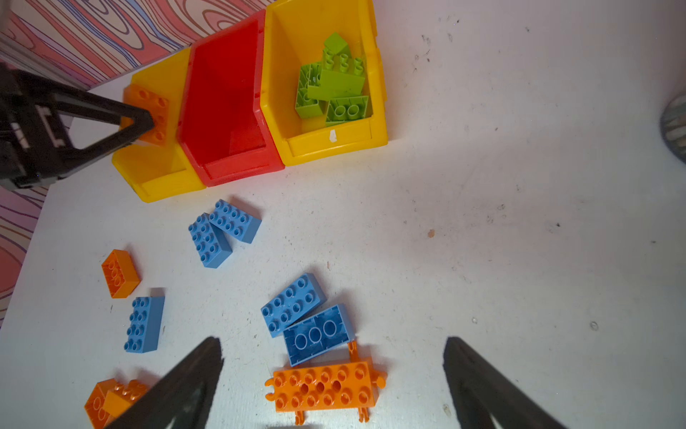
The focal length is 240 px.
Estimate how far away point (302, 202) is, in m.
0.299
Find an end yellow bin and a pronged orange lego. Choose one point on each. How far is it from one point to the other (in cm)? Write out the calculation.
End yellow bin: at (301, 23), depth ~ 30.5 cm
Pronged orange lego: at (334, 386), depth ~ 21.4 cm
Gap in the image plane ~ 37.2 cm
Depth gap = 30.5 - 21.4 = 9.1 cm
Distance = sqrt(gap in the image plane**2 + depth gap**2) = sqrt(37.2**2 + 9.1**2) = 38.3 cm
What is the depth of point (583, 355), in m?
0.180
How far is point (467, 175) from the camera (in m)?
0.242
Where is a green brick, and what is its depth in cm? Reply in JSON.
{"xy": [346, 109], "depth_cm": 28.9}
